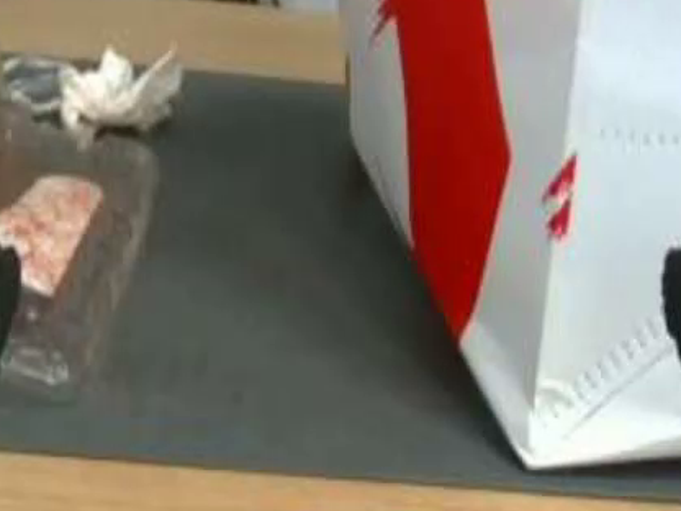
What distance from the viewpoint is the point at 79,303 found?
1.168 feet

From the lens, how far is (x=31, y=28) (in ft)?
2.328

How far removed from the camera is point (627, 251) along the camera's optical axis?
0.290 meters

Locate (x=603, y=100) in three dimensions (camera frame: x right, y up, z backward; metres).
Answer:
(0.086, 0.039, -0.271)

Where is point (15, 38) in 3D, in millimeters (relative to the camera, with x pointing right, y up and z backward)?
(-284, 142, -677)

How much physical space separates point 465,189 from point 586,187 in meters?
0.046

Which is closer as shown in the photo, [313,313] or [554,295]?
[554,295]

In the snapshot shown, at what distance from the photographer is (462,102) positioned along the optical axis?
0.978 ft

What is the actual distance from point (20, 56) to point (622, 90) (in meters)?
0.501

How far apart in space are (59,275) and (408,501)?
0.183 meters

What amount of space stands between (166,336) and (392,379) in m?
0.101

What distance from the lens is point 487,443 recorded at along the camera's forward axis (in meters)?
0.324

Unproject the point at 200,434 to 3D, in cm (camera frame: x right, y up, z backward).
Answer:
(-5.5, -5.2, -30.7)

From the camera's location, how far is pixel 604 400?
12.19 inches

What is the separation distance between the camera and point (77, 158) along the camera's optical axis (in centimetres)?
46.1

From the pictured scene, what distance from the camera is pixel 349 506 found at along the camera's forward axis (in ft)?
0.955

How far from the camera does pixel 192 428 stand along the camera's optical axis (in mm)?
308

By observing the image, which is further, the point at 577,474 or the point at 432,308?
the point at 432,308

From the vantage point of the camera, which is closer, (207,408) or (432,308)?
(207,408)

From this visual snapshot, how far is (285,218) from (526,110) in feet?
0.661

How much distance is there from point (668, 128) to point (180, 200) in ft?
0.883
